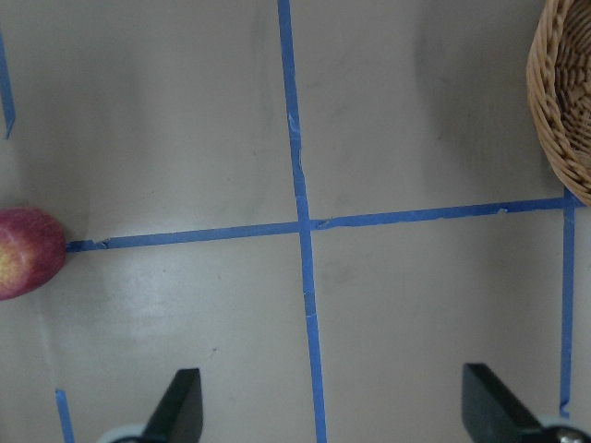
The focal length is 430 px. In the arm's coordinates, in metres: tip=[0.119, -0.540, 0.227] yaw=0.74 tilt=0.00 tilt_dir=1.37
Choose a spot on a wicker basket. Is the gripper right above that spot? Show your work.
Wicker basket: pixel (557, 129)
Going straight down, the gripper lands at: (310, 257)
Error right in the image ≈ 0.175 m
Error up in the image ≈ 0.103 m
Image right, in the arm's axes = (cos(yaw), sin(yaw)) = (cos(0.74), sin(0.74)) = (0.738, 0.674)
Image up, in the arm's axes = (-sin(yaw), cos(yaw)) = (-0.674, 0.738)
Move = error right · image right + error up · image up = 0.175 · (0.738, 0.674) + 0.103 · (-0.674, 0.738) = (0.060, 0.194) m
Target = tip + move = (0.119, -0.540) + (0.060, 0.194) = (0.179, -0.346) m
Length of the move = √(0.060² + 0.194²) = 0.203 m
Lined up (within 0.02 m)? 0.203 ≥ 0.02, so no
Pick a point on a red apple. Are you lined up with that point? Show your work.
Red apple: pixel (31, 235)
Going straight down, the gripper lands at: (310, 257)
Error right in the image ≈ -0.225 m
Error up in the image ≈ 0.031 m
Image right, in the arm's axes = (cos(yaw), sin(yaw)) = (cos(0.74), sin(0.74)) = (0.738, 0.674)
Image up, in the arm's axes = (-sin(yaw), cos(yaw)) = (-0.674, 0.738)
Move = error right · image right + error up · image up = -0.225 · (0.738, 0.674) + 0.031 · (-0.674, 0.738) = (-0.187, -0.129) m
Target = tip + move = (0.119, -0.540) + (-0.187, -0.129) = (-0.068, -0.669) m
Length of the move = √((-0.187)² + (-0.129)²) = 0.227 m
Lined up (within 0.02 m)? 0.227 ≥ 0.02, so no
